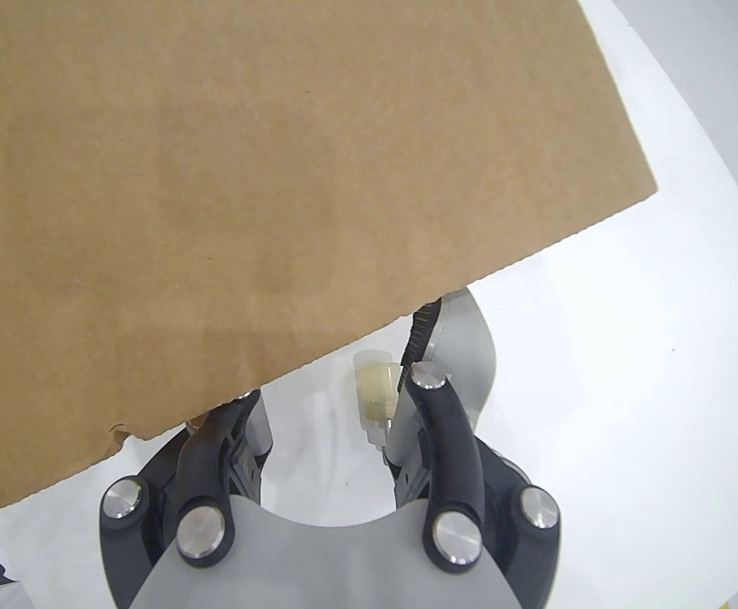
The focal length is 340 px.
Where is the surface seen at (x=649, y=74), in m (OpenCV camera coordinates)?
(0.221, -0.178, 0.262)

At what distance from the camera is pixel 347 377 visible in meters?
0.223

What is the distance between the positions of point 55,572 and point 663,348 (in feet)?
1.392

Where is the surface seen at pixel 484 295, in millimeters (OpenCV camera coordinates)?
(75, -3, 232)

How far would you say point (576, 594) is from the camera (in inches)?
9.08

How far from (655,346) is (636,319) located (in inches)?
0.86

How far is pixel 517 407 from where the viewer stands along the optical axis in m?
0.232

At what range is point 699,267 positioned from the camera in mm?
251

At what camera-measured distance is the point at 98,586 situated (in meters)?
0.198

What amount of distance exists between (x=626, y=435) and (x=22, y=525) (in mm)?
396

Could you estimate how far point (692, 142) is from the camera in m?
0.258

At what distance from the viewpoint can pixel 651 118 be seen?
25.7 cm

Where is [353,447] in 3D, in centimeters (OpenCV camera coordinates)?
(-1.0, 9.2, 22.1)

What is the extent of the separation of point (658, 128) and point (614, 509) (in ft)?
0.887

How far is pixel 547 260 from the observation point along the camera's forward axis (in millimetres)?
239

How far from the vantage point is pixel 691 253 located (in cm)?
25.1

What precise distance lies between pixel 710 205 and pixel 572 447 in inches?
8.07

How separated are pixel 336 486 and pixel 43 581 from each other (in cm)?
20.0
